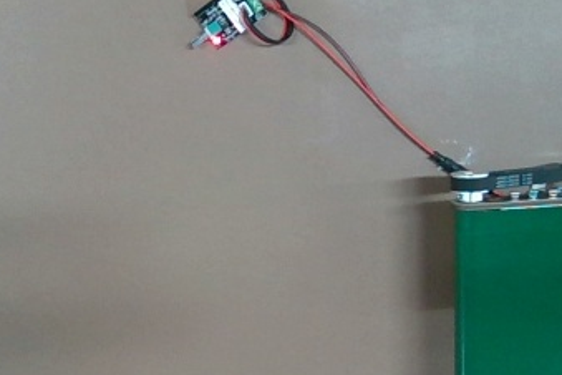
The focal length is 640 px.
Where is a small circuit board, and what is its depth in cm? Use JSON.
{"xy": [224, 20], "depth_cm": 51.5}
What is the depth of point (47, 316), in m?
0.571
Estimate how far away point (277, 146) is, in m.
0.541
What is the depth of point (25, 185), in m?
0.551
